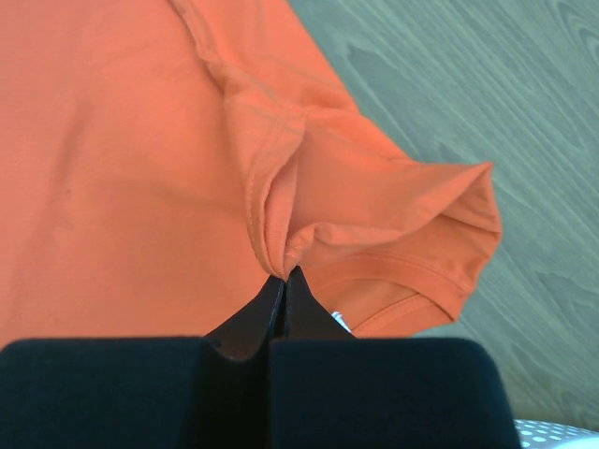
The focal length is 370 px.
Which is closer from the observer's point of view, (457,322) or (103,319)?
(103,319)

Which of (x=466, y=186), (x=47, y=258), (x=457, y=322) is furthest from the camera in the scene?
(x=457, y=322)

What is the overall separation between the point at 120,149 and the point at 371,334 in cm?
23.2

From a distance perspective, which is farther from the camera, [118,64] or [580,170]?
[580,170]

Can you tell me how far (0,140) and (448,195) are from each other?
31.0cm

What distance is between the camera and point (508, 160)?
12.02 inches

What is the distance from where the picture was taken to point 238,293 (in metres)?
0.271

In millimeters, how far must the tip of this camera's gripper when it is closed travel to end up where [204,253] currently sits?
137

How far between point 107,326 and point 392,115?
0.267 metres

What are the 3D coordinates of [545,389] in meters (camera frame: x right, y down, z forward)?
(0.199, 0.133, 0.298)

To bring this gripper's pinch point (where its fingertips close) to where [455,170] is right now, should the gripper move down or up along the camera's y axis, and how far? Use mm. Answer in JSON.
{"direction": "up", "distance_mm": 56}

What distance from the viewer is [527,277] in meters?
0.302

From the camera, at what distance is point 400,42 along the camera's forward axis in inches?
11.77

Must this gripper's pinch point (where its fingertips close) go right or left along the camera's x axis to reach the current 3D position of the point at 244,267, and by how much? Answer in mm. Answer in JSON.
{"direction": "left", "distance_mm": 36}

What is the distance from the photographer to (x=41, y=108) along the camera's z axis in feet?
0.863

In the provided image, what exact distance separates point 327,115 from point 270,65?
0.057 metres

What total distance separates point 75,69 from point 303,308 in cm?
27.3

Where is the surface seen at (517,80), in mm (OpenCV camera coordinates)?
(183, -124, 310)

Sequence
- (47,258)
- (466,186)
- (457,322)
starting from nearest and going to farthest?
(466,186) < (47,258) < (457,322)

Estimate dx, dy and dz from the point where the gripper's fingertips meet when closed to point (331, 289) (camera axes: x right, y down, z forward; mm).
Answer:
(28, 28, 129)

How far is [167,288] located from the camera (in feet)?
0.876

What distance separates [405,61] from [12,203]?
31.4cm

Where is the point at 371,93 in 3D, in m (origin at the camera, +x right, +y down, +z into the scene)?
(0.055, -0.107, 0.294)

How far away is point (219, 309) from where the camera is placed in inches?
10.63

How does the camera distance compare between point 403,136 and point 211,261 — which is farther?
point 403,136

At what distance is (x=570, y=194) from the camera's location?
12.23 inches

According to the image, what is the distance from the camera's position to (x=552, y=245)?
0.306m
